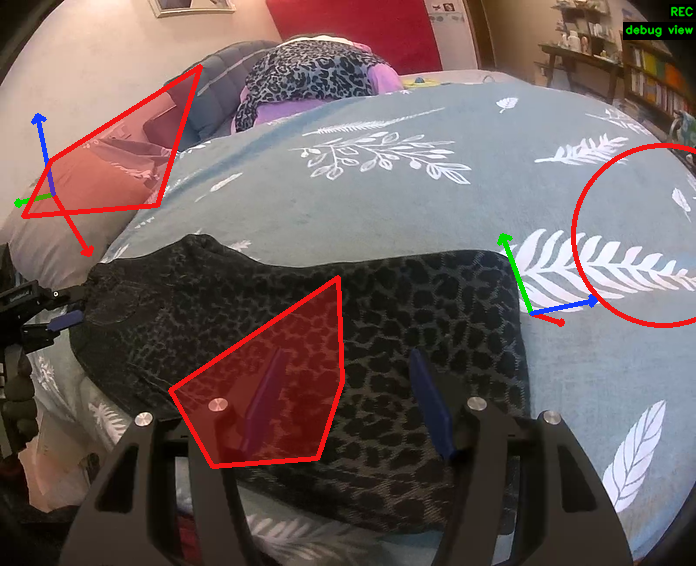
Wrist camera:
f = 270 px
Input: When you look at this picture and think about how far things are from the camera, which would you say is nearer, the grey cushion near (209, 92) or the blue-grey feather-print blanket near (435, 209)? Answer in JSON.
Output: {"estimate": "blue-grey feather-print blanket"}
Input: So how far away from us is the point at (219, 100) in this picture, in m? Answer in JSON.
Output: {"estimate_m": 1.103}
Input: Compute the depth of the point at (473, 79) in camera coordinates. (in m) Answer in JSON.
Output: {"estimate_m": 1.322}
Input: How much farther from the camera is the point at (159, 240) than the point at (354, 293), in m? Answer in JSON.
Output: {"estimate_m": 0.235}
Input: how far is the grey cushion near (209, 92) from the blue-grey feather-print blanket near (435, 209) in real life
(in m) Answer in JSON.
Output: {"estimate_m": 1.460}
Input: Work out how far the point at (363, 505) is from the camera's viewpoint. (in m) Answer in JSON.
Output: {"estimate_m": 0.076}
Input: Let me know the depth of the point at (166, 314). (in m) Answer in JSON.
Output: {"estimate_m": 0.228}
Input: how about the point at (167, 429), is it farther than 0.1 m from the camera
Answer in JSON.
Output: {"estimate": false}
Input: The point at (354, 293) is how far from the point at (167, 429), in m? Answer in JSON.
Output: {"estimate_m": 0.122}
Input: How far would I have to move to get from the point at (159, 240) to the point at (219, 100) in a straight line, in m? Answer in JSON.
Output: {"estimate_m": 1.239}
